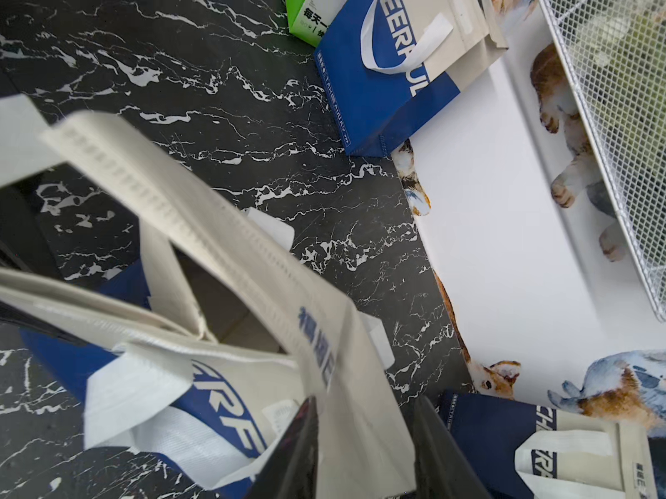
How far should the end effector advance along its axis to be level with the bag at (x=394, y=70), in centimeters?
40.8 cm

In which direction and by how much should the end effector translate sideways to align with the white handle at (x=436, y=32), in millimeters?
right by 85 mm

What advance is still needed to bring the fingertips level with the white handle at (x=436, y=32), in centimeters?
38.0 cm

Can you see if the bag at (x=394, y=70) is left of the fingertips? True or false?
false

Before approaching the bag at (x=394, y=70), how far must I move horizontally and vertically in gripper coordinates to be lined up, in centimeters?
right by 3.4 cm, then up by 12.9 cm

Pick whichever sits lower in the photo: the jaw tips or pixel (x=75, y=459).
pixel (x=75, y=459)

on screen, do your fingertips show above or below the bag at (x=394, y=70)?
below

